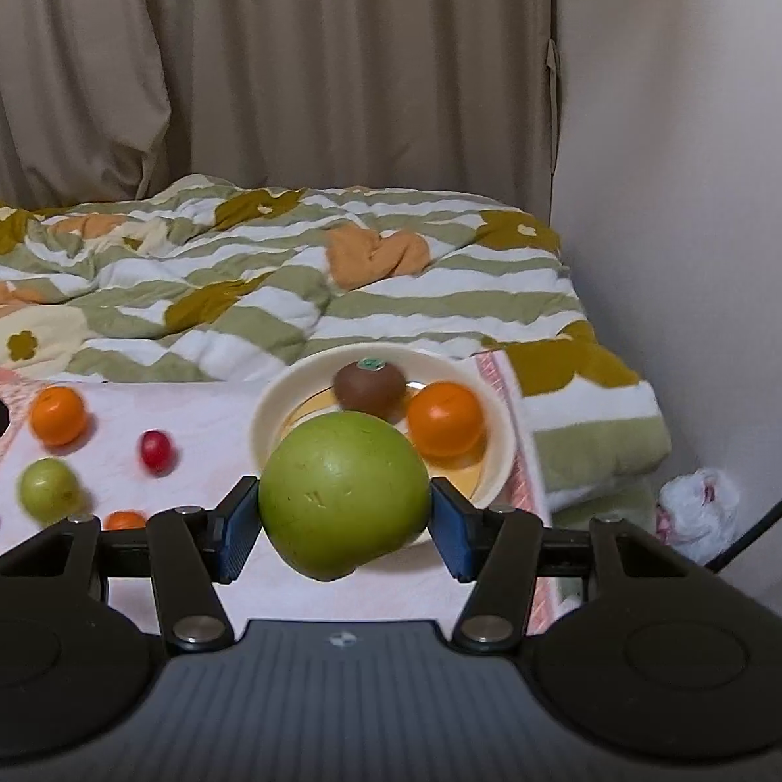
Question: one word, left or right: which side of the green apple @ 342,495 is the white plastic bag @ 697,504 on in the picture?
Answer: right

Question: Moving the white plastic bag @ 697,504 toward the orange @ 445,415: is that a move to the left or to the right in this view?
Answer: left

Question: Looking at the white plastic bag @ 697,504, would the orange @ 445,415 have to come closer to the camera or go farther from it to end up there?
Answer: farther

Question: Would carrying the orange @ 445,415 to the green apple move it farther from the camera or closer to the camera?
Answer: closer

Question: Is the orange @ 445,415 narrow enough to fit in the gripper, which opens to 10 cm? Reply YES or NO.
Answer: YES.

